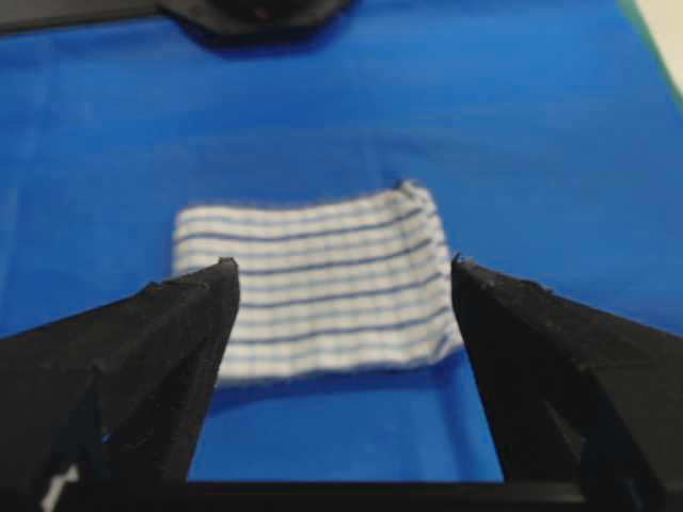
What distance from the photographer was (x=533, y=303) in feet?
0.410

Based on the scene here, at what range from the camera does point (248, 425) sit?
39.4 cm

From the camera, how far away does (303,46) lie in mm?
594

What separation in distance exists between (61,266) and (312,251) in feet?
0.575

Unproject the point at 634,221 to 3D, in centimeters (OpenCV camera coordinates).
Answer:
(20.6, -2.0, 45.9)

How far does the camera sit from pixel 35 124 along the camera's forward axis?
55.8 cm

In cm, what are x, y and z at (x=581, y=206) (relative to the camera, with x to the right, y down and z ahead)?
(17.4, -3.1, 47.0)

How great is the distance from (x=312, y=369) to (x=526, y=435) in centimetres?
27.8

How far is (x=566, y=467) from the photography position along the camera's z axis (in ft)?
0.394

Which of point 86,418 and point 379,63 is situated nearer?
point 86,418

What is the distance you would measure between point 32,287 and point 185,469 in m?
0.377

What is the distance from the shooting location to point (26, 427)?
0.293ft

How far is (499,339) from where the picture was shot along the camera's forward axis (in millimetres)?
131

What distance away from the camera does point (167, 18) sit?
62.7cm

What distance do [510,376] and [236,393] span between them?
291 millimetres

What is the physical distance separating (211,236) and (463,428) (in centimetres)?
20.2

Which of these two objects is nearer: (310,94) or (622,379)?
(622,379)

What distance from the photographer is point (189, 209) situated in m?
0.465

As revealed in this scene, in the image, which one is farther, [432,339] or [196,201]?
[196,201]

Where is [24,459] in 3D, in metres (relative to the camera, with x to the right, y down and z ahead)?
(-0.040, 0.027, 0.088)

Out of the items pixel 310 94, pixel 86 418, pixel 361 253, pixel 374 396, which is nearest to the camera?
pixel 86 418

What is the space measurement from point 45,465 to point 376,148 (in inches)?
17.63

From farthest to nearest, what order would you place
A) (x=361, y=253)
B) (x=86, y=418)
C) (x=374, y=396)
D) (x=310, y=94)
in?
(x=310, y=94)
(x=361, y=253)
(x=374, y=396)
(x=86, y=418)
